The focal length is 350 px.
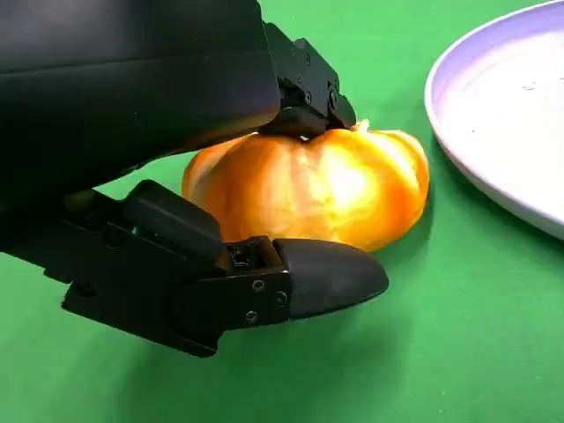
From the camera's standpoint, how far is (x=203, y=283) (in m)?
0.08

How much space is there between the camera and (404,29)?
0.950 ft

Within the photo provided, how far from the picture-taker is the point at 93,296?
7.3 centimetres

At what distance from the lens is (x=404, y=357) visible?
110 millimetres

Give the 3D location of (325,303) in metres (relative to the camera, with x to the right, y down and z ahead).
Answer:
(0.010, 0.022, 0.086)

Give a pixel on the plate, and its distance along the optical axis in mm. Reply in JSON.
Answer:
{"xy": [493, 132], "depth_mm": 168}

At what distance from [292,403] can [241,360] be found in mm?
23

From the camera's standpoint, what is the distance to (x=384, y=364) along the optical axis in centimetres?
11.0

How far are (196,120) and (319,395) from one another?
0.293 ft

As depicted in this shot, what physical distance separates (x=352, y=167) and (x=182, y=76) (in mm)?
70

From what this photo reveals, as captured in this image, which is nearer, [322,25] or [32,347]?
[32,347]

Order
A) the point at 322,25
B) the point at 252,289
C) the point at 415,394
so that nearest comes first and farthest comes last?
1. the point at 252,289
2. the point at 415,394
3. the point at 322,25

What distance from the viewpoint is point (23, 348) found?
0.14 m

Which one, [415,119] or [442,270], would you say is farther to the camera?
[415,119]

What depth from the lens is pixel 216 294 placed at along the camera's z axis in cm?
7.7

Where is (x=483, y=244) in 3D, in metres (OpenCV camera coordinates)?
(0.075, 0.012, 0.131)

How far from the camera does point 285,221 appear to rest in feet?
0.38

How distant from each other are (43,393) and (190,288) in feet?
0.34
